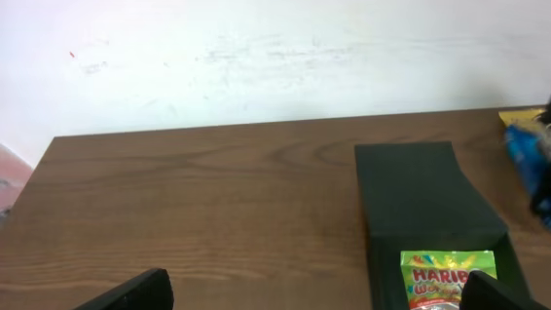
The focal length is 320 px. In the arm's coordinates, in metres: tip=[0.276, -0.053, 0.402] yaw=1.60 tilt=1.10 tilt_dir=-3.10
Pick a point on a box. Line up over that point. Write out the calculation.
Box: pixel (429, 213)
Going straight down, the gripper lands: below the image
Offset right in the image ≈ 0.171 m
Offset up in the image ≈ 0.220 m
Image right, in the arm's axes = (cos(yaw), sin(yaw)) = (cos(1.60), sin(1.60)) = (-0.029, 1.000)
Image up, in the arm's axes = (-sin(yaw), cos(yaw)) = (-1.000, -0.029)
Move = offset right × image right + offset up × image up = 0.171 × (-0.029, 1.000) + 0.220 × (-1.000, -0.029) = (-0.225, 0.165) m
Goal = tip + move = (0.276, -0.053) + (-0.225, 0.165) = (0.051, 0.112) m
Distance to move = √((-0.225)² + 0.165²) = 0.279 m
Lined up already (within 0.02 m)? 0.279 ≥ 0.02, so no
